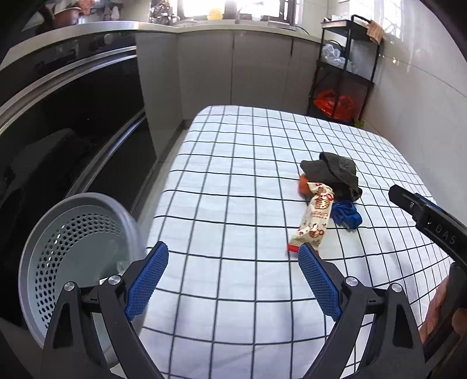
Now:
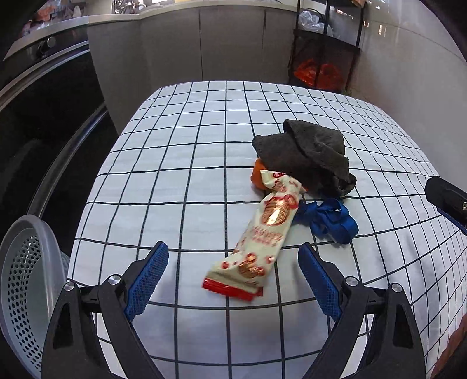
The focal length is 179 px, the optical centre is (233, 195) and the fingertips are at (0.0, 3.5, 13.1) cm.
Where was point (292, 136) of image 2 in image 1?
[326, 162]
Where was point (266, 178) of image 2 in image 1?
[311, 186]
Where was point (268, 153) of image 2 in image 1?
[311, 172]
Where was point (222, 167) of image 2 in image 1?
[276, 177]
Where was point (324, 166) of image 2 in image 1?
[344, 181]
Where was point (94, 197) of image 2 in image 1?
[174, 186]
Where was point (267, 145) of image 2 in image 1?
[310, 167]
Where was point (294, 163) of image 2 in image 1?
[327, 179]
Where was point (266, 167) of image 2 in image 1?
[308, 180]
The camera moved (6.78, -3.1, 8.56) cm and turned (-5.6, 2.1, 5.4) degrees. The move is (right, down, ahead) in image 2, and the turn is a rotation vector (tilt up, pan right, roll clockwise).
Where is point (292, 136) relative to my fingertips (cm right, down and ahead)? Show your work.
Same point in image 1: (326, 162)
Lens distortion: too large to triangulate
Depth ≈ 15.3 cm
Right of the camera ≈ 5.4 cm
Down from the camera ≈ -5.5 cm
From the fingertips = (right, down, depth) - fingertips = (5.4, -5.5, 15.3) - (0.0, 3.5, 13.1) = (5.4, -9.0, 2.2) cm
Between the fingers? no
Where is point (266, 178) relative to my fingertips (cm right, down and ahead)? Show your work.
Same point in image 1: (311, 186)
Lens distortion: too large to triangulate
Depth ≈ 13.7 cm
Right of the camera = (x - centre x) · depth / focal length = (266 - 233) · 13.7 / 179 = 2.5 cm
Down from the camera = (y - centre y) · depth / focal length = (178 - 195) · 13.7 / 179 = -1.3 cm
From the fingertips = (right, down, depth) - fingertips = (2.5, -1.3, 13.7) - (0.0, 3.5, 13.1) = (2.5, -4.8, 0.6) cm
Between the fingers? no
